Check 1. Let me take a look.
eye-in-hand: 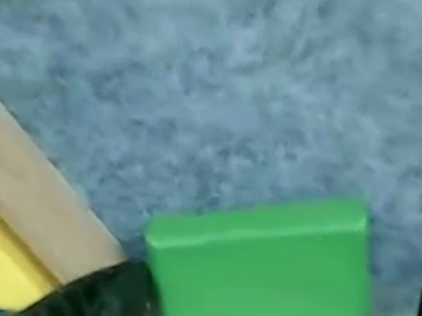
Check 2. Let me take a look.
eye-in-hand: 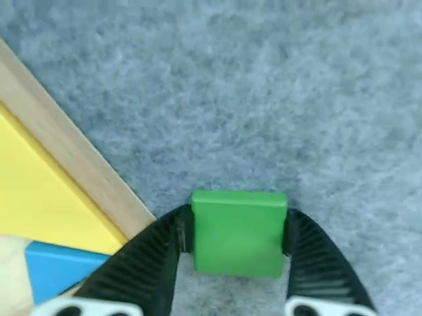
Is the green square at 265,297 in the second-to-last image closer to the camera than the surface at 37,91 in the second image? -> No
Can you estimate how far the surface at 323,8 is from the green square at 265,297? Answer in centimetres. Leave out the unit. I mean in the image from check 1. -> 4.8
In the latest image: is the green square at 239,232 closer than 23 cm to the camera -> Yes
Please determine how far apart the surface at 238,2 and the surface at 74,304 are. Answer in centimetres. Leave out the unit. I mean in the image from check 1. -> 5.2
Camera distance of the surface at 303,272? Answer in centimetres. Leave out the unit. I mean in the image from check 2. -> 8.5
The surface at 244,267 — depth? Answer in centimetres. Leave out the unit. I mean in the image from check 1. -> 11.5
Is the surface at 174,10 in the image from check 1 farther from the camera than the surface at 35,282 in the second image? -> No
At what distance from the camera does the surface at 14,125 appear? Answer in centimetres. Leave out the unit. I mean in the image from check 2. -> 9.4
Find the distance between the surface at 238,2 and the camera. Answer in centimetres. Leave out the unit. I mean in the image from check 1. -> 10.2
